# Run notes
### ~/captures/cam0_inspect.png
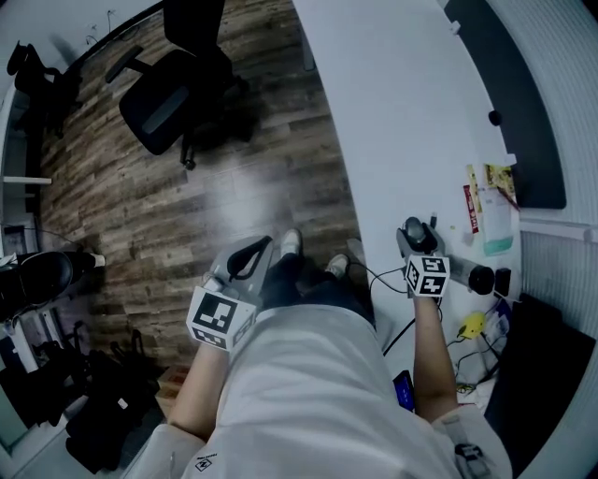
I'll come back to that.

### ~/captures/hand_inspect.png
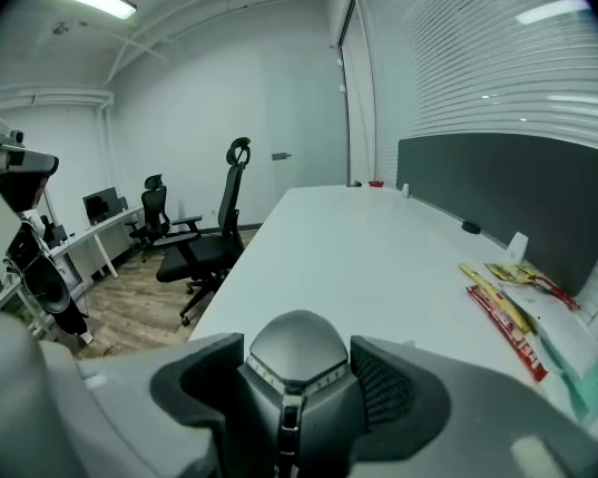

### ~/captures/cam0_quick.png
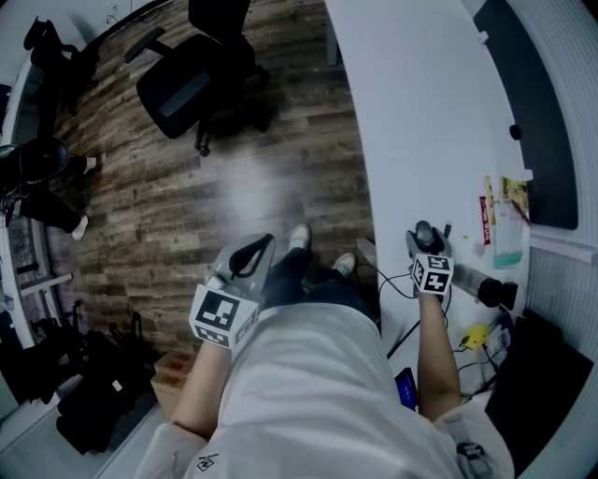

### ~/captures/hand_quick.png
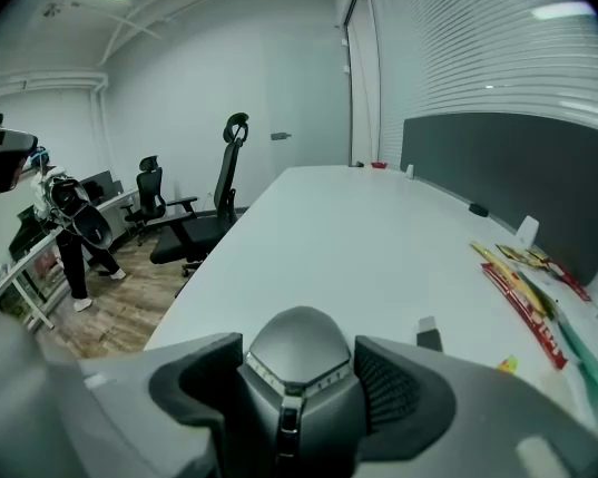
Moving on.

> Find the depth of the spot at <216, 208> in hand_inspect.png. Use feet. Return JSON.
{"estimate_ft": 8.5}
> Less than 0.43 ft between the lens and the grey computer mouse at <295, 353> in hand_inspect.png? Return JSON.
{"estimate": true}
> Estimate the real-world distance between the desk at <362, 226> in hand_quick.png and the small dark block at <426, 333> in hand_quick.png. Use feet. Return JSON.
{"estimate_ft": 0.6}
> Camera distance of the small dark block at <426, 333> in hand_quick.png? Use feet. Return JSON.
{"estimate_ft": 0.3}
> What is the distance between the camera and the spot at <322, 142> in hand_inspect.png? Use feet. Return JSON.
{"estimate_ft": 6.3}
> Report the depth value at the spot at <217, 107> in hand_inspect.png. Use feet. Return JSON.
{"estimate_ft": 6.3}
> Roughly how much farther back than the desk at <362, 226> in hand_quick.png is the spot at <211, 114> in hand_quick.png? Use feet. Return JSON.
{"estimate_ft": 5.4}
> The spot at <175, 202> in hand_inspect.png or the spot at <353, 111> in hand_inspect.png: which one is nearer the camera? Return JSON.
{"estimate": "spot at <353, 111> in hand_inspect.png"}
